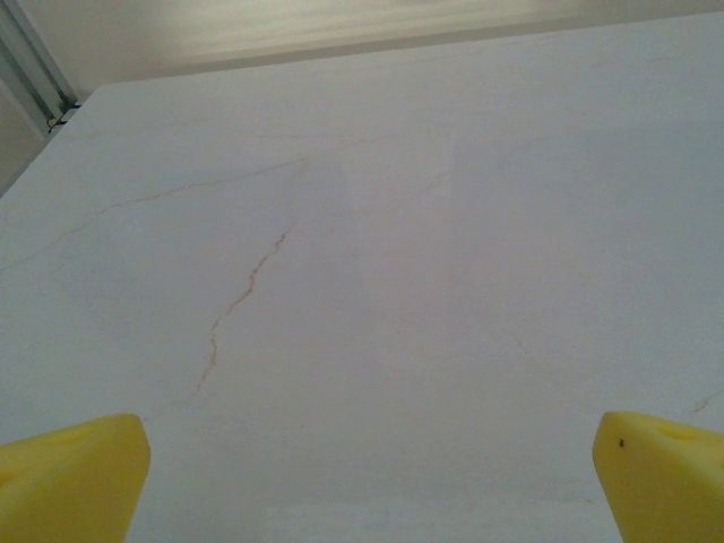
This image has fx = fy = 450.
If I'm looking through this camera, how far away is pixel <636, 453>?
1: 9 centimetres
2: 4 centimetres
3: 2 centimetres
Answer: 1
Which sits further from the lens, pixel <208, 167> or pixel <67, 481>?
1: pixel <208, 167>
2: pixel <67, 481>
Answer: 1
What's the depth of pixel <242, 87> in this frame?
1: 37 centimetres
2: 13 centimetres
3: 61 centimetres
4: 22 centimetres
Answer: 1
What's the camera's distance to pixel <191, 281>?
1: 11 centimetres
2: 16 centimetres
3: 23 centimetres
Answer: 3
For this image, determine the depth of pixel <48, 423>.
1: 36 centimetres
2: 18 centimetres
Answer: 2
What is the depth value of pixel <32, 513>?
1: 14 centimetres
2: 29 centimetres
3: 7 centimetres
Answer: 3
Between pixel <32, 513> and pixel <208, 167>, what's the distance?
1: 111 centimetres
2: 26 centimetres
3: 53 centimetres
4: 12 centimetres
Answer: 2
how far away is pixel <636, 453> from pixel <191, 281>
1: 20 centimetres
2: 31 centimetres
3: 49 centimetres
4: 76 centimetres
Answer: 1
